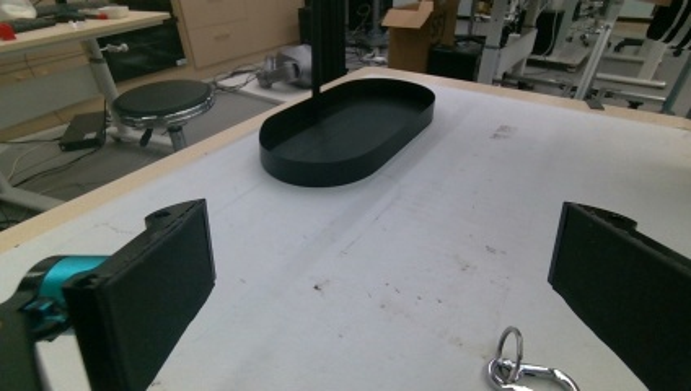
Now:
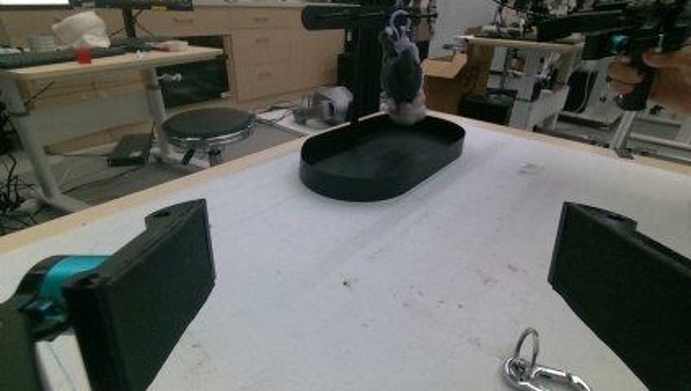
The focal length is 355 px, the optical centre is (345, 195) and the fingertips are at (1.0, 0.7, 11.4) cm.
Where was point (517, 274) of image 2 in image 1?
[496, 257]
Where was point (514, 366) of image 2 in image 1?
[497, 366]
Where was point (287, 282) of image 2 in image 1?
[253, 293]
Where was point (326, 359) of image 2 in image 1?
[300, 381]
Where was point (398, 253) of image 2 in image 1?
[371, 244]
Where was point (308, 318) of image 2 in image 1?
[278, 334]
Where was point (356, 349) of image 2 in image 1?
[331, 365]
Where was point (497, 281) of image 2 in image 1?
[476, 267]
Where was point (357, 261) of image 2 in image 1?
[328, 259]
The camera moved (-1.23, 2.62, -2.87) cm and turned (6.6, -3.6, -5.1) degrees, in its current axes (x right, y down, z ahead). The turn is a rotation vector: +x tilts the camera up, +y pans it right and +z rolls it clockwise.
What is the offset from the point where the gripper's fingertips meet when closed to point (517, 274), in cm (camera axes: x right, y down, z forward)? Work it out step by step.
In image 1: (496, 257)
Lens distortion: small
With the camera's turn undone = (496, 257) rotated by (-6.6, 3.6, 5.1) degrees = (520, 318)
Shift in y = 318 − 274 = 44 px
Pixels from centre = 318 − 195 = 123 px
Depth = (focal length × move down − pixels from centre × move ahead) / shift = (355 × 2.62 − 123 × (-2.87)) / 44 = (930.1 − (-353.01)) / 44 = 1283.11 / 44 = 29.2 cm
Right of the camera ≈ 14.2 cm
Down from the camera ≈ 6.6 cm
Offset = (right, down, depth) − fingertips = (14.2, 6.6, 29.2) − (1.0, 0.7, 11.4) = (13.2, 5.9, 17.8) cm
Is that point where the fingertips would close? no
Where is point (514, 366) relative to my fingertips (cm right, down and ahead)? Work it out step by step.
In image 1: (497, 366)
Lens distortion: small
With the camera's turn undone = (497, 366) rotated by (-6.6, 3.6, 5.1) degrees = (516, 441)
Shift in y = 441 − 366 = 75 px
Pixels from centre = 441 − 195 = 246 px
Depth = (focal length × move down − pixels from centre × move ahead) / shift = (355 × 2.62 − 246 × (-2.87)) / 75 = (930.1 − (-706.02)) / 75 = 1636.12 / 75 = 21.8 cm
Right of the camera ≈ 10.5 cm
Down from the camera ≈ 10.7 cm
Offset = (right, down, depth) − fingertips = (10.5, 10.7, 21.8) − (1.0, 0.7, 11.4) = (9.5, 10.0, 10.4) cm
Is that point where the fingertips would close? no
